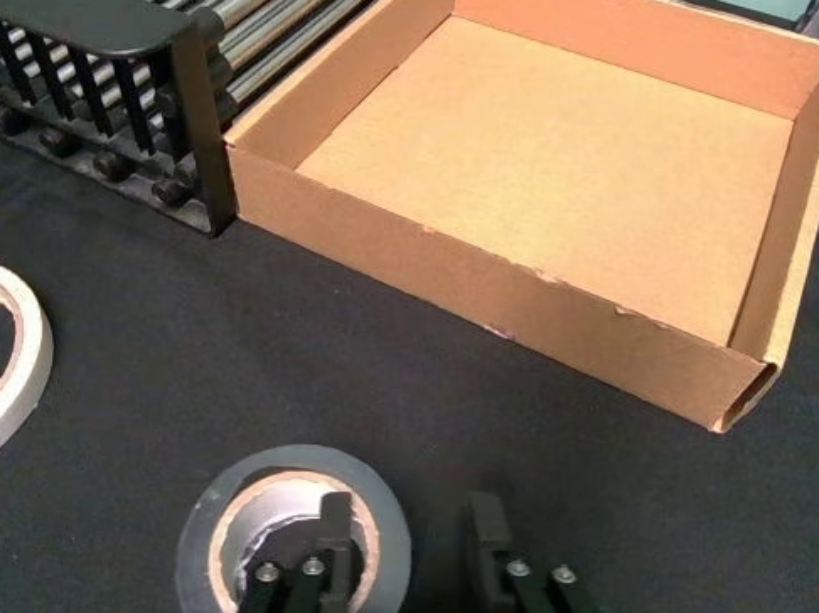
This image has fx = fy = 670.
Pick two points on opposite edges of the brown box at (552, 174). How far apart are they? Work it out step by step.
Real size ≈ 20.1 cm
Opposite edges: (269, 95), (811, 248)
Size in the image = √((811 - 269)² + (248 - 95)²) = 563 px
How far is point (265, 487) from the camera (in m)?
0.189
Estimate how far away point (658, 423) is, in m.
0.217
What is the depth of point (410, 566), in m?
0.188
